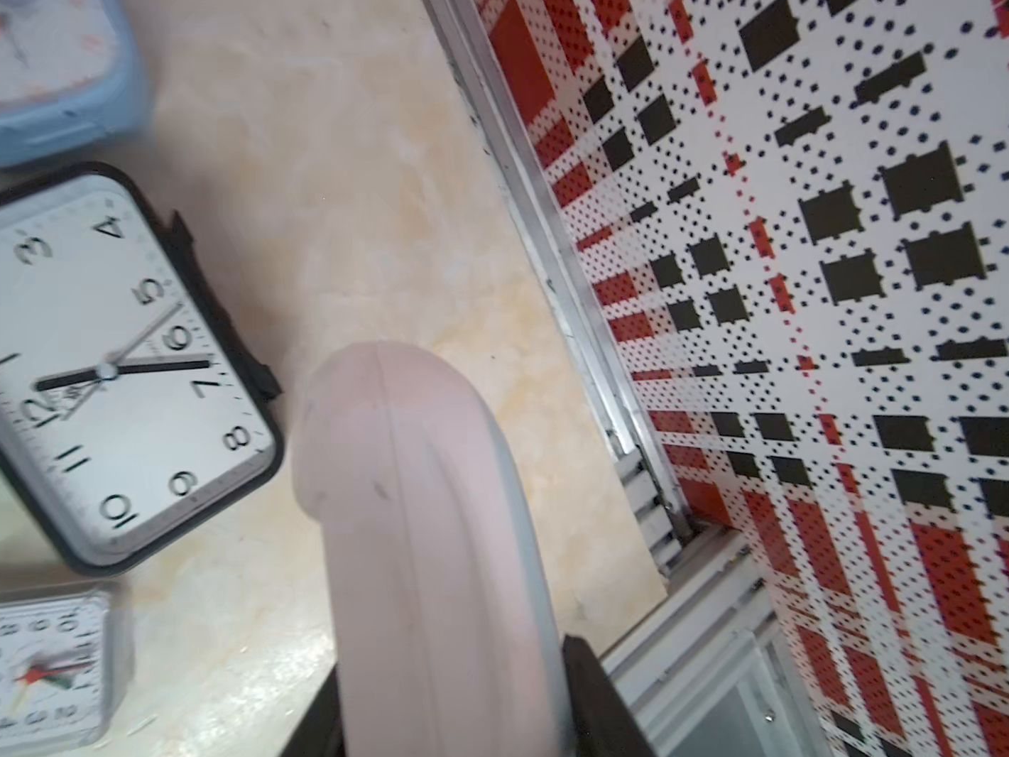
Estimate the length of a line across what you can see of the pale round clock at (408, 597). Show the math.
True size ≈ 3.3 cm
Edge pixels: (331, 605), (546, 583)
Apparent size = √((546 − 331)² + (605 − 583)²) = 216 px
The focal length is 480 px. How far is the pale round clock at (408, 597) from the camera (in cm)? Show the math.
Distance from the camera = focal length × true size / apparent size = 480 × 3.3 / 216 = 7.3 cm
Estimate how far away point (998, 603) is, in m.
0.23
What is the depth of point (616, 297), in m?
0.35
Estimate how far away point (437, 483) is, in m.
0.07
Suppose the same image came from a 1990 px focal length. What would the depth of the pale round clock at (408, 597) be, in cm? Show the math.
Distance from the camera = focal length × true size / apparent size = 1990 × 3.3 / 216 = 30.4 cm
